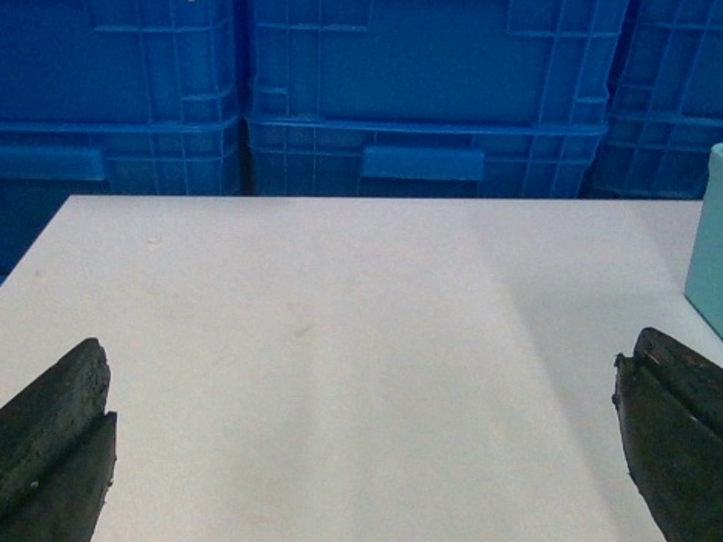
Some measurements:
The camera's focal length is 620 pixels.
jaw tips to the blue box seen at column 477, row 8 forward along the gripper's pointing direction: 16.8 in
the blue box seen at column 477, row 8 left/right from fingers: right: 4.7 in
